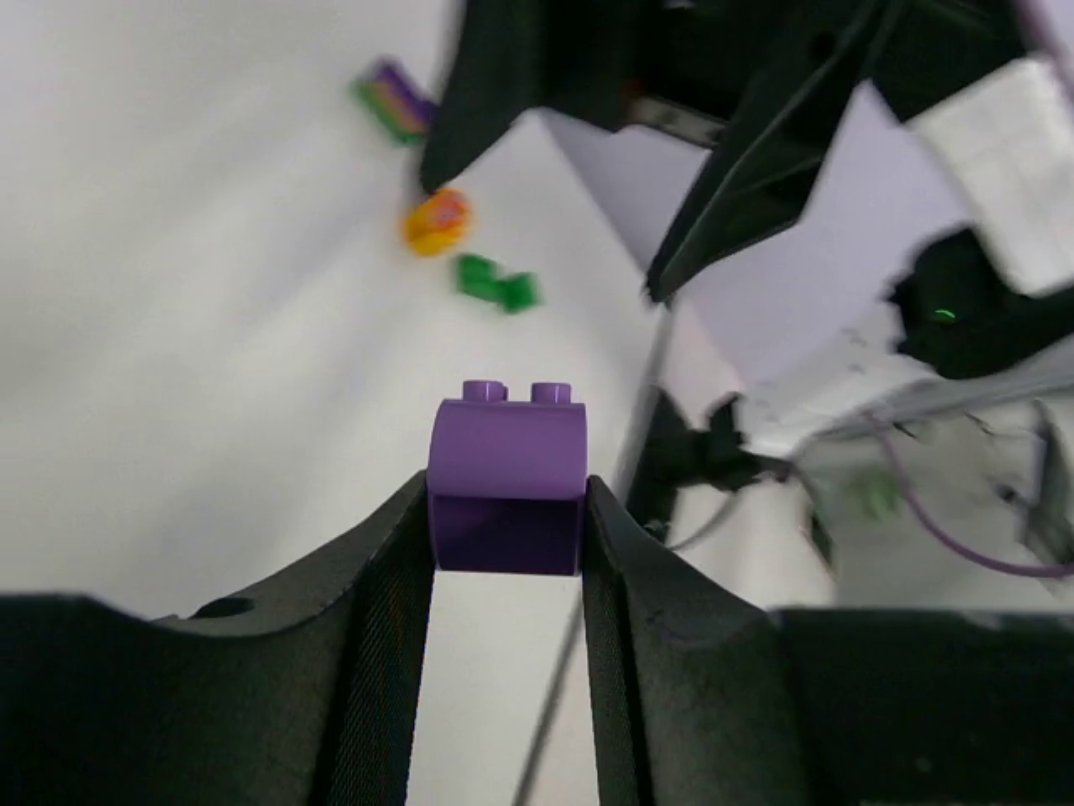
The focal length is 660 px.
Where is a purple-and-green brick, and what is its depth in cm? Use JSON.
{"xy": [386, 91], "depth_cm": 52.9}
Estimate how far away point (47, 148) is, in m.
0.349
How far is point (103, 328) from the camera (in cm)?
34.9
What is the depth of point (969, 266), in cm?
43.6
